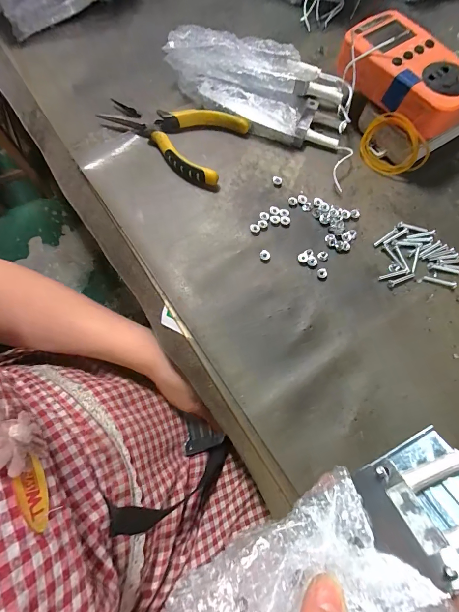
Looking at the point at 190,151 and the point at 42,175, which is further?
the point at 42,175

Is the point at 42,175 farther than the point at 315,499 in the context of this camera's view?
Yes

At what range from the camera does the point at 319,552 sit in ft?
0.513

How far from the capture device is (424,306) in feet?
0.877

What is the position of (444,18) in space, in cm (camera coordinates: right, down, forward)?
(27.1, -36.3, 38.3)

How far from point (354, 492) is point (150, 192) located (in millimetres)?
295

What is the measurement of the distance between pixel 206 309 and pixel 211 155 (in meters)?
0.169

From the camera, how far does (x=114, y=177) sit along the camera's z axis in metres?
0.303

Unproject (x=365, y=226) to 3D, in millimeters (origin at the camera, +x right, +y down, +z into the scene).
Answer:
(131, -77, 292)

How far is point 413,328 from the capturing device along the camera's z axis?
26.1 centimetres

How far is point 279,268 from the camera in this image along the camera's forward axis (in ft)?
0.918

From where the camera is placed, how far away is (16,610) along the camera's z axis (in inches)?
5.24

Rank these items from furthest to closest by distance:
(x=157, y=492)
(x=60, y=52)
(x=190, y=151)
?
(x=60, y=52) → (x=190, y=151) → (x=157, y=492)

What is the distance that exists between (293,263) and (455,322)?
147 mm

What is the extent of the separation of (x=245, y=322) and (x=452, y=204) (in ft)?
0.778

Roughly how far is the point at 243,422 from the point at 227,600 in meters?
0.105

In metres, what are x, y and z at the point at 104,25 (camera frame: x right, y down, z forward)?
(-0.154, -0.347, 0.373)

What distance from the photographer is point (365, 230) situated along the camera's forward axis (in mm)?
290

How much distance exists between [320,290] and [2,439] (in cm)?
24.4

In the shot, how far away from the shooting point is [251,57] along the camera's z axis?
1.013 ft

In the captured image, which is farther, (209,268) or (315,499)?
(209,268)

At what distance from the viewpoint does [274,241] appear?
0.286 metres

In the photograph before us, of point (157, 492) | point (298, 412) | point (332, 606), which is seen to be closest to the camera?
point (332, 606)
